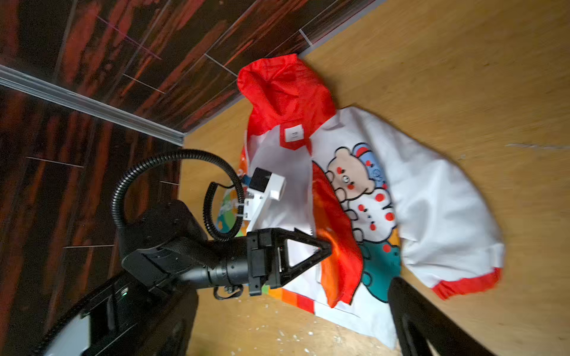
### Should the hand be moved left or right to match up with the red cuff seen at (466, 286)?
From what I can see, right.

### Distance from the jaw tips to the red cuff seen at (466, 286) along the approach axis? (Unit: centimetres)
9.4 centimetres ahead.

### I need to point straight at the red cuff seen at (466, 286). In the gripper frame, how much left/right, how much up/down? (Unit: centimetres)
It's 21.3 centimetres right and 13.1 centimetres down in the gripper's frame.

